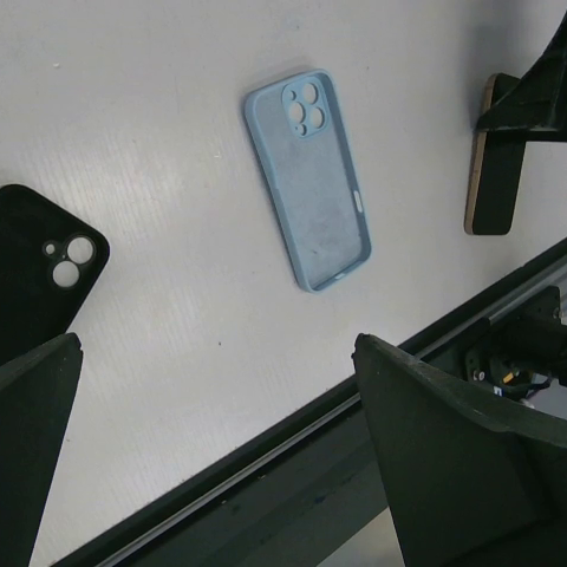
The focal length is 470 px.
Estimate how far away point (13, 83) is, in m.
0.261
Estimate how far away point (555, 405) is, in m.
0.655
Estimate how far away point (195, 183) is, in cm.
32.7
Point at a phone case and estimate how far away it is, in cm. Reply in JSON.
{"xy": [293, 117], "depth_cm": 35.9}
